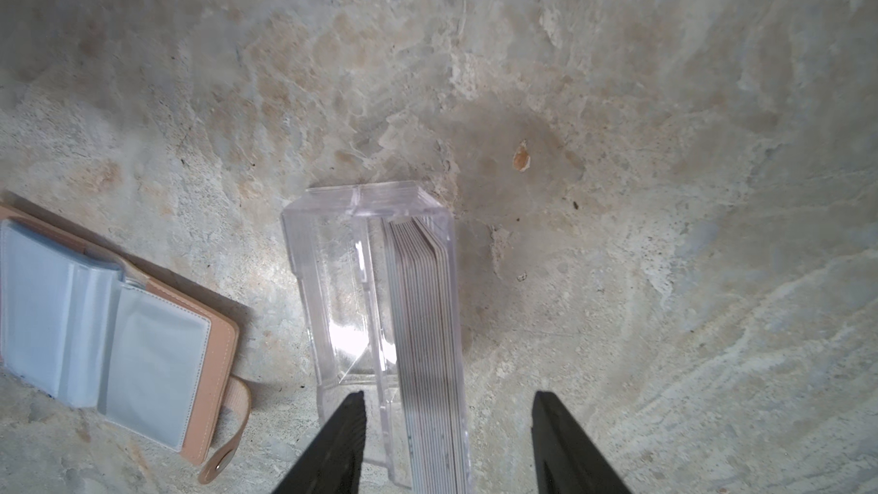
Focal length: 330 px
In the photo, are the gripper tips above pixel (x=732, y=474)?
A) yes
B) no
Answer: A) yes
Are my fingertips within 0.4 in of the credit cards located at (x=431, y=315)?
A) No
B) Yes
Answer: A) No
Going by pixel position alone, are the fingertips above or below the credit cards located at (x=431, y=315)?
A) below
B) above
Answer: A) below
